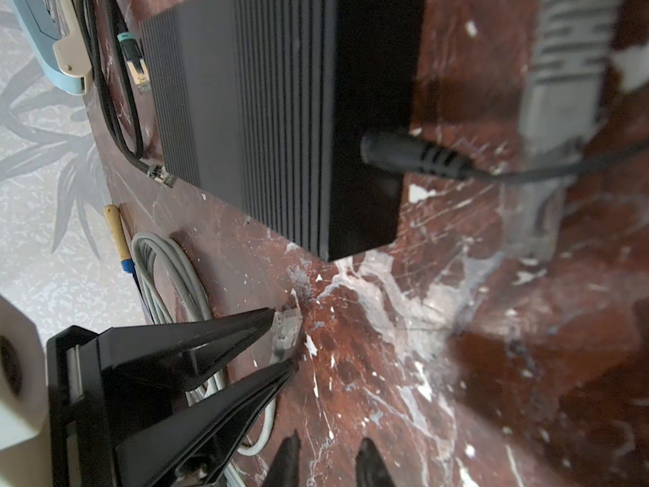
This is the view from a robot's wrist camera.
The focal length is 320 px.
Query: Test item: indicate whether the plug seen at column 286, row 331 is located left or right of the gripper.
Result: left
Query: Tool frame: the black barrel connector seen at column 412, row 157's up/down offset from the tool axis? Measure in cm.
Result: up by 7.6
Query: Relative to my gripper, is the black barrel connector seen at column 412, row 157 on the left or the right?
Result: right
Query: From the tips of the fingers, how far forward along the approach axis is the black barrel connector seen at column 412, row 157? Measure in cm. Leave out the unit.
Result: 1.0
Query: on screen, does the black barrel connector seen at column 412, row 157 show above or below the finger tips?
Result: above
